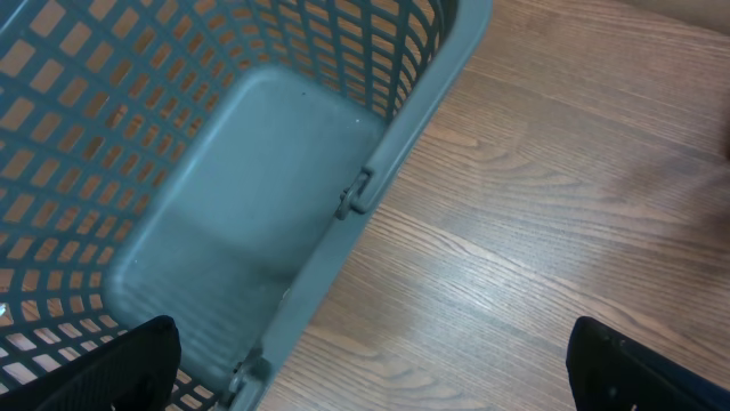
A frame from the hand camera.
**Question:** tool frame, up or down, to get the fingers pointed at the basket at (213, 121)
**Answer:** down

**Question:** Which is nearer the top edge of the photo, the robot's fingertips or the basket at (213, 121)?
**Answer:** the basket at (213, 121)

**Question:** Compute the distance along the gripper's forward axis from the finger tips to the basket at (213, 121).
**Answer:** roughly 0.395 metres

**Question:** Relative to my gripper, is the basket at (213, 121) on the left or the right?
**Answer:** left

